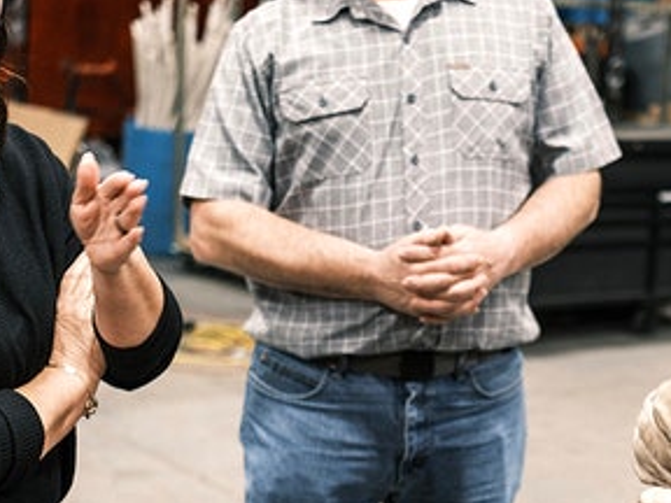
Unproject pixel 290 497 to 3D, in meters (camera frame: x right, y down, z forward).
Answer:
(-0.07, 0.38, 2.23)

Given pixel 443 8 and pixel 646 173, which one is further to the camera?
pixel 646 173

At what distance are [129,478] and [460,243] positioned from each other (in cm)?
262

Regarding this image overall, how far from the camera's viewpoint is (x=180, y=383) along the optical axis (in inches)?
222

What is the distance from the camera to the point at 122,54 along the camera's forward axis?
9631 mm

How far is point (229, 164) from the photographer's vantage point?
229 centimetres

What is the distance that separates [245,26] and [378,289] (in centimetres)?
51

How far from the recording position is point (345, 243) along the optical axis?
7.16ft

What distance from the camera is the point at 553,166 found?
237 centimetres

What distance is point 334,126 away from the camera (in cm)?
225

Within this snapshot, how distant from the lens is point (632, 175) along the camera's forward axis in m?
6.35

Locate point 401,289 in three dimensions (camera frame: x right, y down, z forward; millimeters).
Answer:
(99, 57, 2127)

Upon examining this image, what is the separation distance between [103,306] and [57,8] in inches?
314

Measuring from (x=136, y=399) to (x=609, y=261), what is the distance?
7.39ft

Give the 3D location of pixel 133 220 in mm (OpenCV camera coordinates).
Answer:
(-225, -35, 1639)

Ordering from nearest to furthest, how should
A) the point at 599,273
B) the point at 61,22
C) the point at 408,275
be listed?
the point at 408,275, the point at 599,273, the point at 61,22

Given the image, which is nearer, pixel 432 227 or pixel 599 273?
pixel 432 227

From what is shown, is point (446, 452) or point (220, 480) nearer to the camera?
point (446, 452)

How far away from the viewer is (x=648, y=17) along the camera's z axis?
24.2 feet

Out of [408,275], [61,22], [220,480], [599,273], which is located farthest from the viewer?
[61,22]

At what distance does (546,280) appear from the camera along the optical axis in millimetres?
6195

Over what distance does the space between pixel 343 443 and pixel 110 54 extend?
25.3 feet

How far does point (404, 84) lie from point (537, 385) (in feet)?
11.7
